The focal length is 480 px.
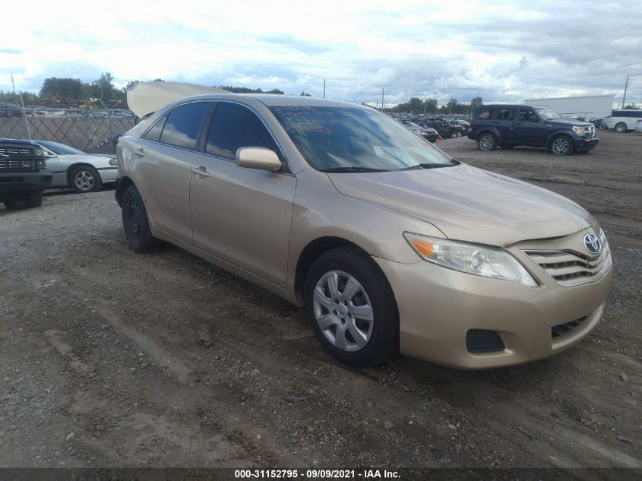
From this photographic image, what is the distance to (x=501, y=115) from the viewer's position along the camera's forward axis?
19.2m

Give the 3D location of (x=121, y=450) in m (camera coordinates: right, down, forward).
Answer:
(-0.96, 1.01, 2.31)

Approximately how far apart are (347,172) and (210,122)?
5.12ft

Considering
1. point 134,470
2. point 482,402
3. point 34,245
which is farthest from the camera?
point 34,245

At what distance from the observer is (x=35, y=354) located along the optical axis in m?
3.22

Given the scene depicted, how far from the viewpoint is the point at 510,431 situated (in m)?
2.51

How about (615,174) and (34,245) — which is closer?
(34,245)

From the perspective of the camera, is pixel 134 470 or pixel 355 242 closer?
pixel 134 470

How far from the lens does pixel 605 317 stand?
12.5ft

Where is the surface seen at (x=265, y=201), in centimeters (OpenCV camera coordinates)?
(-39, -28, 342)

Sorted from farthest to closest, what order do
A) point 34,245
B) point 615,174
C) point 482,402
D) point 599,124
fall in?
point 599,124, point 615,174, point 34,245, point 482,402

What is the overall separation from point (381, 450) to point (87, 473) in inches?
53.6

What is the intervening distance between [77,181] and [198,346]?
9.83 metres

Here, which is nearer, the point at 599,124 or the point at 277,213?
the point at 277,213

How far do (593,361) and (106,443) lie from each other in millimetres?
2986

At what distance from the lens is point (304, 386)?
286cm

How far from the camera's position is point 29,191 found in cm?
872

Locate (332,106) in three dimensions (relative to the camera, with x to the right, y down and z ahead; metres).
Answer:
(0.10, -1.14, 4.09)

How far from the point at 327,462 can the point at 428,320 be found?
2.85 feet

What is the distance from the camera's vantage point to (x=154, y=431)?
2.46 meters

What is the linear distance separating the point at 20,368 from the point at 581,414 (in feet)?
11.1

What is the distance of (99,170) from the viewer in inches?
461

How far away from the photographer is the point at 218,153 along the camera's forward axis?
3.96 metres
